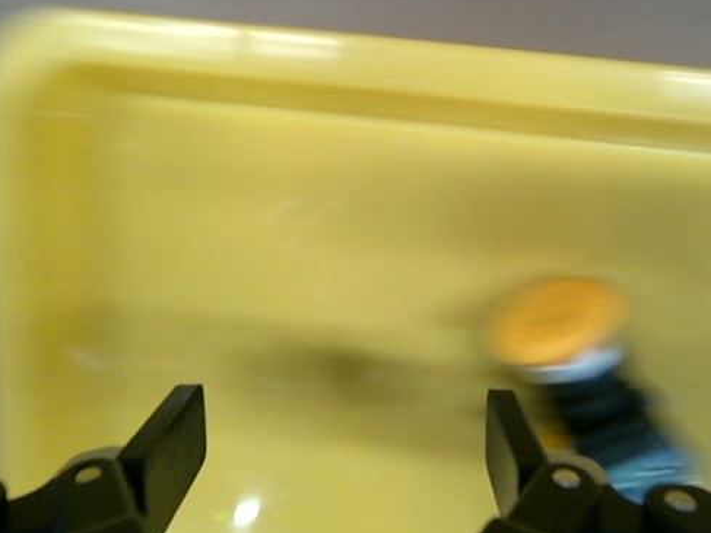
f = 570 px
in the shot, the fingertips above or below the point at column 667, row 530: Above.
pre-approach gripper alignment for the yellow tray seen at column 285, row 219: Left by 2 centimeters, then up by 5 centimeters.
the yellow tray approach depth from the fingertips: 4 centimeters.
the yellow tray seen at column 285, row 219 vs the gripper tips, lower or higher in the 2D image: Higher.
